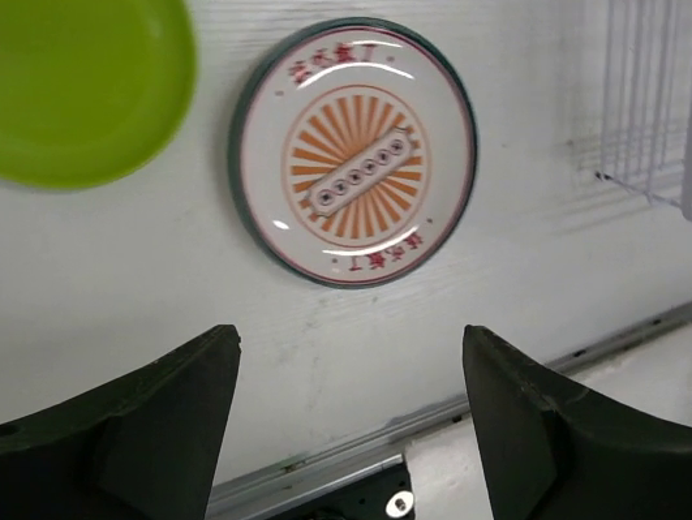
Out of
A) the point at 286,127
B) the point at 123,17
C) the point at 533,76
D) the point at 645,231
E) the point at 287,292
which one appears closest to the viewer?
the point at 123,17

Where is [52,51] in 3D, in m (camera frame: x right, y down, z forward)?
(-0.158, -0.113, 0.285)

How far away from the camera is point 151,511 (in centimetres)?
9.1

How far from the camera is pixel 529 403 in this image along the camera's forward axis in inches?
3.36

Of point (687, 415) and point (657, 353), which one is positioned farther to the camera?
point (687, 415)

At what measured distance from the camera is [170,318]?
1.141 ft

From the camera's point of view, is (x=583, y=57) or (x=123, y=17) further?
(x=583, y=57)

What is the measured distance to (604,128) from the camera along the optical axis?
44.9 cm

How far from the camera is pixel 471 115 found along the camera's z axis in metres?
0.370

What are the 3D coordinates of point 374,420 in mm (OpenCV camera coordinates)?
(25, 139, 435)

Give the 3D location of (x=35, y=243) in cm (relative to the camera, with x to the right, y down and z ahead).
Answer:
(-18.3, -1.0, 30.8)

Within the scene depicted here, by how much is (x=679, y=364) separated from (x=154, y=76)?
622mm

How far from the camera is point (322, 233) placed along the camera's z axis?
36.3cm

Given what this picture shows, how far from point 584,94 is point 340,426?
0.351 meters

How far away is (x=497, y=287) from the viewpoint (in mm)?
448

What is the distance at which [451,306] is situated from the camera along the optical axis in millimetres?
434

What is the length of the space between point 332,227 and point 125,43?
0.547 feet

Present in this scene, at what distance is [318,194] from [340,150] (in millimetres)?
34

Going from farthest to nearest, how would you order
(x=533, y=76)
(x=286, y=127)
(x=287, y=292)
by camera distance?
(x=533, y=76), (x=287, y=292), (x=286, y=127)

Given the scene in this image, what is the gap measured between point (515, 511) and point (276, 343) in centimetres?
30.1

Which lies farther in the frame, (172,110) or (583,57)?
(583,57)

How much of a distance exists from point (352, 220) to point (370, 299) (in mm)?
69

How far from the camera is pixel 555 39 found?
40.7cm
